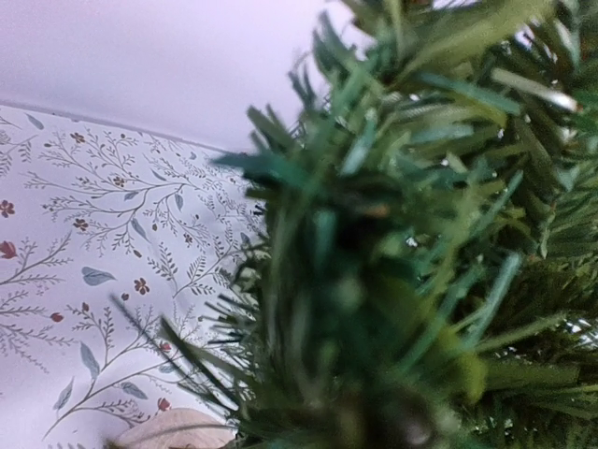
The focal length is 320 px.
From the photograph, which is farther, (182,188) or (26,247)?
(182,188)

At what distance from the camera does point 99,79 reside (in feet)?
1.060

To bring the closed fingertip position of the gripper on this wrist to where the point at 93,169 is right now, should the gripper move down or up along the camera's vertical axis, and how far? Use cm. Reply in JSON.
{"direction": "up", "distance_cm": 10.7}

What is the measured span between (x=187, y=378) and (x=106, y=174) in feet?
0.765

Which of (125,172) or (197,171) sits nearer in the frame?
(125,172)

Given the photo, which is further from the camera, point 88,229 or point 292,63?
point 292,63

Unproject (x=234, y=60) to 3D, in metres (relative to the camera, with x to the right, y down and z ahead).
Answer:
(-0.098, -0.252, 0.453)

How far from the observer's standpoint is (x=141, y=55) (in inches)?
13.27

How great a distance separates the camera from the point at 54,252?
0.681 feet

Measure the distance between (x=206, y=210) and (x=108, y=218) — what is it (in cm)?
16.9

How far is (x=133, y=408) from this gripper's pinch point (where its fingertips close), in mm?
172

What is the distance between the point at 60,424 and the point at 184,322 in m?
0.157

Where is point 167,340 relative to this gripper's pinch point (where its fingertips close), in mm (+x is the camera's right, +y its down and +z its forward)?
(-112, 53, 156)

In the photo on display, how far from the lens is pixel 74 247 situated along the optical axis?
228 mm

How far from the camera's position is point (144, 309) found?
25.3 centimetres

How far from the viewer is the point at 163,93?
1.388 ft

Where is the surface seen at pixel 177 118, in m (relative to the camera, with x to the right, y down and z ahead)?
(-0.200, -0.171, 0.492)

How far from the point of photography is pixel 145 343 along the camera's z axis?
9.08 inches

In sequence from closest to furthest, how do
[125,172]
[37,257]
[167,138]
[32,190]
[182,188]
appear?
[37,257], [32,190], [125,172], [182,188], [167,138]

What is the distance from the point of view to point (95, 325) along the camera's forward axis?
20.4 centimetres

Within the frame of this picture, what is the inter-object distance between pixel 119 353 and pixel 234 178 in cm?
41.3

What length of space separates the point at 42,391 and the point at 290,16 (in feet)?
1.774

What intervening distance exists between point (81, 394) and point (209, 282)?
20.0cm

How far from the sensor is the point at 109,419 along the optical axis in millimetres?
163

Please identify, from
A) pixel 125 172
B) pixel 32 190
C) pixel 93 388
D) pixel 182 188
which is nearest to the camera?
pixel 93 388

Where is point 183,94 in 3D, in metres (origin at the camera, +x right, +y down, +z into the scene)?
(-0.176, -0.198, 0.452)
